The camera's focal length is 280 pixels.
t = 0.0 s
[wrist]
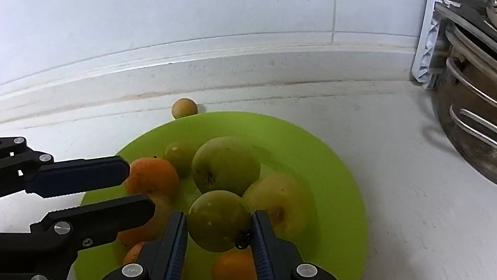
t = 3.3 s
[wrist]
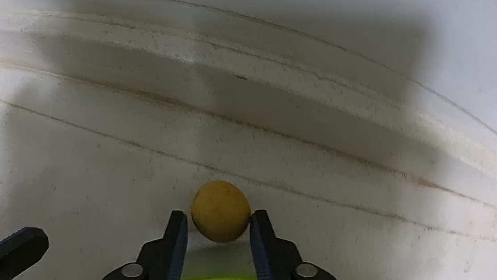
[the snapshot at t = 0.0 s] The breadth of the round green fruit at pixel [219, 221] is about 2.4 centimeters.
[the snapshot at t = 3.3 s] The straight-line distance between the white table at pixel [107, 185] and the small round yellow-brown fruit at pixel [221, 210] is 6.3 centimeters.
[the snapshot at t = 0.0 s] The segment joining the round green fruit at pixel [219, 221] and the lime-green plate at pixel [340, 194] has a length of 11.9 centimeters.
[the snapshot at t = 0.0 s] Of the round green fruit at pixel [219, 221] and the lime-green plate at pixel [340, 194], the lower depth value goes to the round green fruit.
